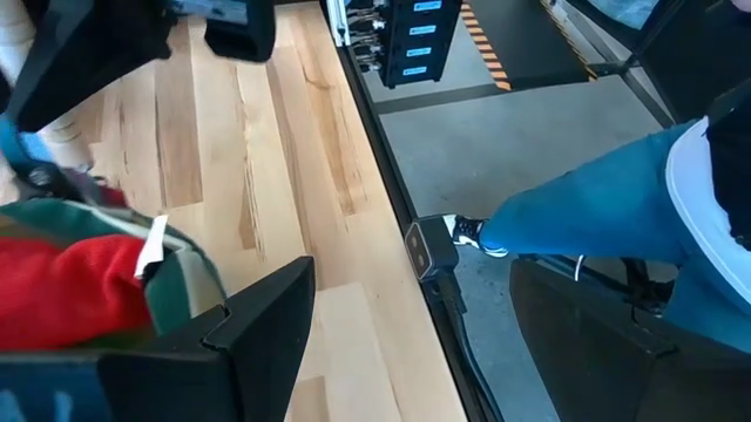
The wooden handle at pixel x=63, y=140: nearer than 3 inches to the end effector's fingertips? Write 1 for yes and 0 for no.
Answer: 0
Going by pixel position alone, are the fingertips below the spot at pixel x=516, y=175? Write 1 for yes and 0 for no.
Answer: 1
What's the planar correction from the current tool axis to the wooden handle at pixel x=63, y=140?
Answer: left by 6.2 inches, then up by 1.1 inches
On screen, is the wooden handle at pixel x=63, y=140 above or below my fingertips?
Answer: above
